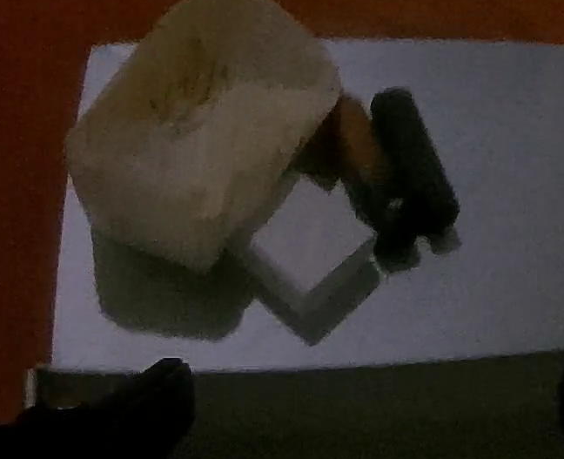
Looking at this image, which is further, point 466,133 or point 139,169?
point 466,133

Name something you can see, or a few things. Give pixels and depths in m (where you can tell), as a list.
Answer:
- white sheet [522, 204]: 0.379 m
- white box [309, 253]: 0.334 m
- pale bag [200, 126]: 0.345 m
- grey box [366, 448]

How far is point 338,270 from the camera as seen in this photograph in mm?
334

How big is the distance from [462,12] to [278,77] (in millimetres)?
237

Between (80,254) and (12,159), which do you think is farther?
(12,159)

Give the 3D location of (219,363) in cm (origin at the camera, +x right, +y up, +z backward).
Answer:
(-3.3, -6.8, -33.2)

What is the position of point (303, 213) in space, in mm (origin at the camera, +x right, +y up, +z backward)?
(11, 8, -344)

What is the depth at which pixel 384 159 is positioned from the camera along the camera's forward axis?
37.6 cm

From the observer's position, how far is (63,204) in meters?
0.418

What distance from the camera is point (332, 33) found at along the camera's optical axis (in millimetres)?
504

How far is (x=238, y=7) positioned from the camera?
356 millimetres

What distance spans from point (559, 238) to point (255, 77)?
20.3 centimetres

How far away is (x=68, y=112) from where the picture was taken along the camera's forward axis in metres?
0.457

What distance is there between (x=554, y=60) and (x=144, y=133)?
0.301 metres

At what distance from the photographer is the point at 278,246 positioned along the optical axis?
0.335 metres

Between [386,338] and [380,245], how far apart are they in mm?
55

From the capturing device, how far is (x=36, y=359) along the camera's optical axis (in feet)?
1.202
